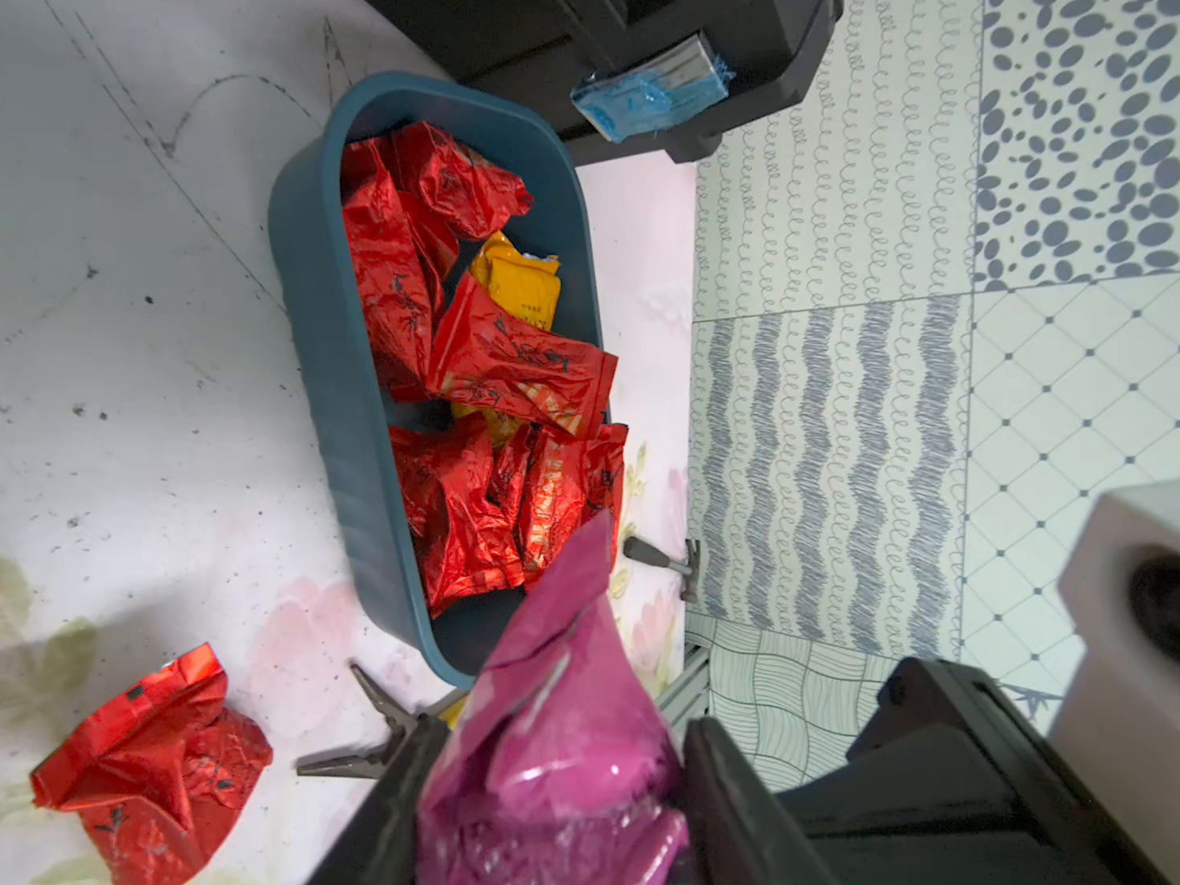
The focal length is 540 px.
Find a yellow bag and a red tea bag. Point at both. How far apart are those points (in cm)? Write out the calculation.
Yellow bag: pixel (520, 282), depth: about 28.7 cm
Red tea bag: pixel (472, 192), depth: about 25.6 cm
Gap in the image plane: about 3.7 cm
Depth gap = 28.7 - 25.6 = 3.1 cm
Total distance = sqrt(gap in the image plane^2 + depth gap^2) = sqrt(3.7^2 + 3.1^2) = 4.8 cm
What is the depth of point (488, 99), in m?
0.235
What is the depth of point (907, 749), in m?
0.130
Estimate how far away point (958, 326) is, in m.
0.536
